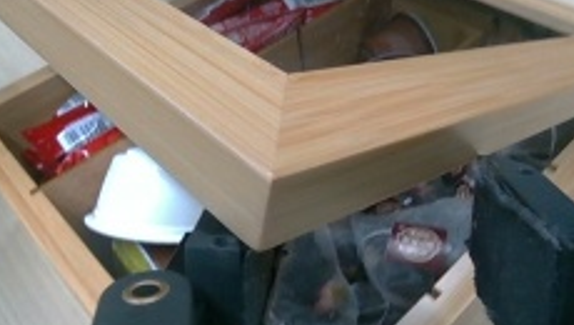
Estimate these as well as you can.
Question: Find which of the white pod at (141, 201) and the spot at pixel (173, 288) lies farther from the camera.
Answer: The white pod at (141, 201), it's more distant.

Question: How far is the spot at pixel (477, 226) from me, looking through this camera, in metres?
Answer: Approximately 0.092 m.

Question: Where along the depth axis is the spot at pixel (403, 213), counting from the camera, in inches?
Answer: Estimated at 8.2 in.

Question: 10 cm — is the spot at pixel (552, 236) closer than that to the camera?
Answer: Yep

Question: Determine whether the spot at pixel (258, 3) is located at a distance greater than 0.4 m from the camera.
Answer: Nope

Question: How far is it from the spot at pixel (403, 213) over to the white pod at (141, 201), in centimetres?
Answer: Roughly 10.0 cm.

